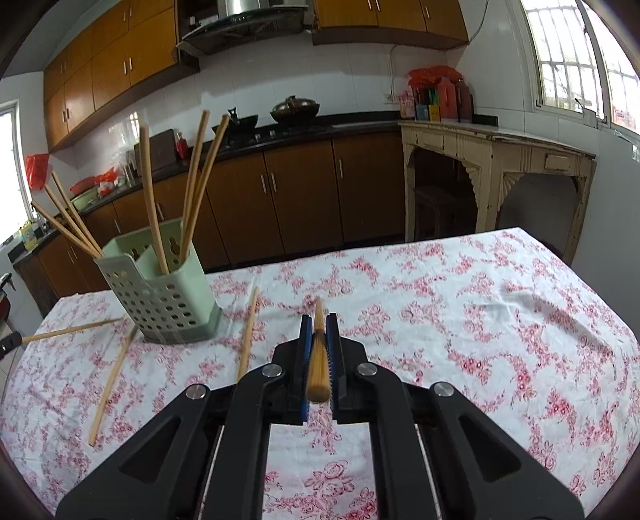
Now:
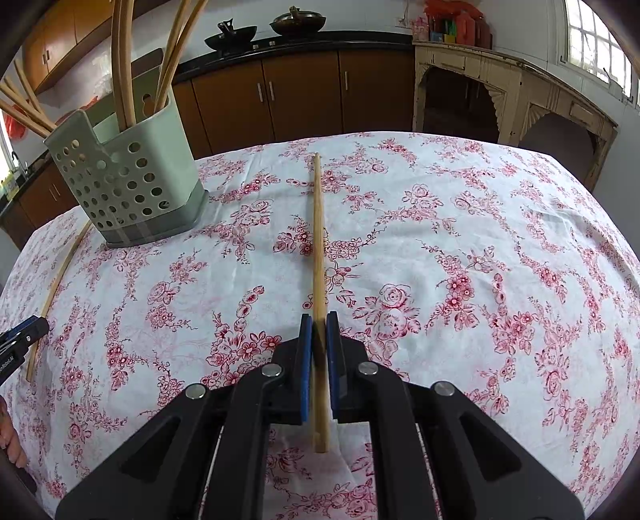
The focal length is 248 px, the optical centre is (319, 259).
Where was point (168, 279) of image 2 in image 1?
[198, 373]
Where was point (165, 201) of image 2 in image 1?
[193, 320]
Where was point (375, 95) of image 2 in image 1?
[369, 180]
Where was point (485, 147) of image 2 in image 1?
[446, 245]
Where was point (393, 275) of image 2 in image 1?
hidden
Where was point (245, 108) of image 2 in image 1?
[250, 199]
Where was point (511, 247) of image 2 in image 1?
[441, 346]
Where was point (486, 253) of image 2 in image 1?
[415, 355]
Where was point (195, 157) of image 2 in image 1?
[206, 242]
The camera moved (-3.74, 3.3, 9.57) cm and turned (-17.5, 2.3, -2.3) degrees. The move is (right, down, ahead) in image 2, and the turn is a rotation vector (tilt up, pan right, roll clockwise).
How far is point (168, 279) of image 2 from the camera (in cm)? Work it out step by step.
In image 1: (198, 373)
Lens distortion: too large to triangulate
Depth by eye ≈ 15.9 cm
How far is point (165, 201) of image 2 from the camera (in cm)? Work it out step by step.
In image 1: (193, 320)
Lens distortion: too large to triangulate
Depth by eye ≈ 17.0 cm
